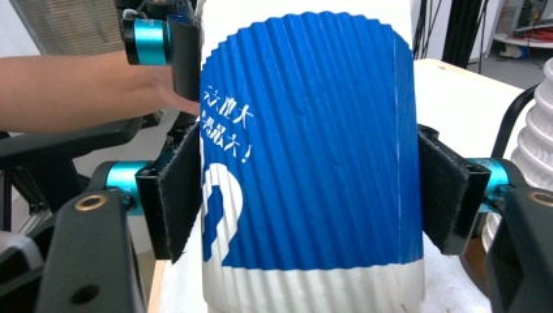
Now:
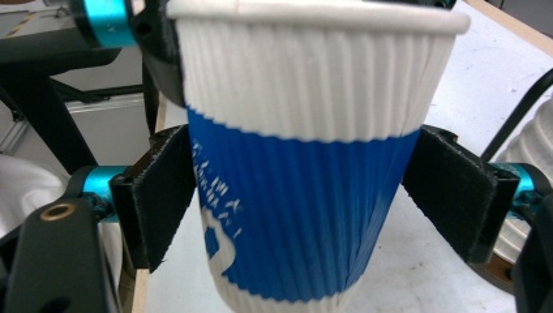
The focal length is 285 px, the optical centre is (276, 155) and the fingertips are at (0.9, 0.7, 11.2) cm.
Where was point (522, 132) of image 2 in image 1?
[512, 156]
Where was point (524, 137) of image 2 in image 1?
[515, 160]
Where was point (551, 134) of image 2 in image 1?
[535, 151]
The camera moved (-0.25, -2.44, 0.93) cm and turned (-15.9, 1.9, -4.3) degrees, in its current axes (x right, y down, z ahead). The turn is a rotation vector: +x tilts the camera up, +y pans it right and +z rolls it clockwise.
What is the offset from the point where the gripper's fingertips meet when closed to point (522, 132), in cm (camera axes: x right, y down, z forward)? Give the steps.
In image 1: (512, 156)
Lens distortion: small
Without the rotation = (512, 156) rotated by (15.9, -1.9, 4.3) degrees = (505, 94)
Disparity in y = 94 − 132 = -38 px
Pixels from centre = 94 − 155 = -61 px
Depth = (focal length × move down − pixels from centre × move ahead) / disparity = (285 × (-2.44) − (-61) × 0.93) / (-38) = (-695.4 − (-56.73)) / (-38) = -638.67 / (-38) = 16.8 cm
Right of the camera ≈ 14.7 cm
Down from the camera ≈ -1.4 cm
Offset = (right, down, depth) − fingertips = (14.7, -1.4, 16.8) − (0.9, 0.7, 11.2) = (13.8, -2.1, 5.6) cm
Between the fingers? no
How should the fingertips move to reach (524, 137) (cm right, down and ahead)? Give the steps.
In image 1: (515, 160)
Lens distortion: small
Without the rotation = (515, 160) rotated by (15.9, -1.9, 4.3) degrees = (507, 98)
Disparity in y = 98 − 137 = -39 px
Pixels from centre = 98 − 155 = -57 px
Depth = (focal length × move down − pixels from centre × move ahead) / disparity = (285 × (-2.44) − (-57) × 0.93) / (-39) = (-695.4 − (-53.01)) / (-39) = -642.39 / (-39) = 16.5 cm
Right of the camera ≈ 14.6 cm
Down from the camera ≈ -1.1 cm
Offset = (right, down, depth) − fingertips = (14.6, -1.1, 16.5) − (0.9, 0.7, 11.2) = (13.7, -1.8, 5.3) cm
Between the fingers? no
